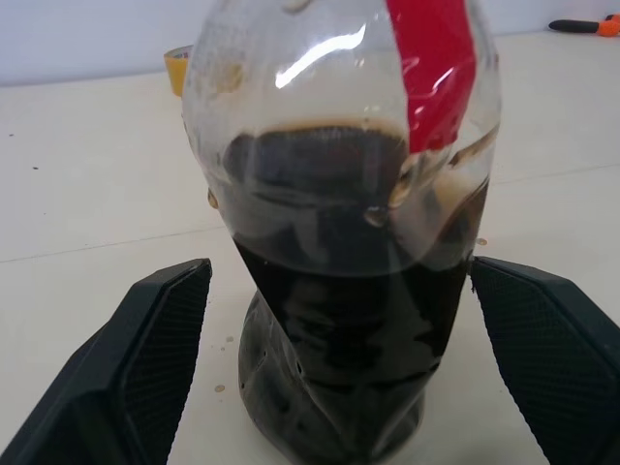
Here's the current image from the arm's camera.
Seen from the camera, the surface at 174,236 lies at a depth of 20.1 centimeters.
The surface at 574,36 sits 54.1 centimeters from the camera.
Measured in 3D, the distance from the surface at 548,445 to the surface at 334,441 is 4.5 centimeters.
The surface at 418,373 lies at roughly 8.5 centimeters from the camera.
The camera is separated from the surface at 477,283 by 9.8 centimeters.
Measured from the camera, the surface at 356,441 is 8.9 centimeters away.
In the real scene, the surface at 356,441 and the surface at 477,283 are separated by 4.9 centimeters, point to point.
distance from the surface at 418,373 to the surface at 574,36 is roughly 66.1 centimeters
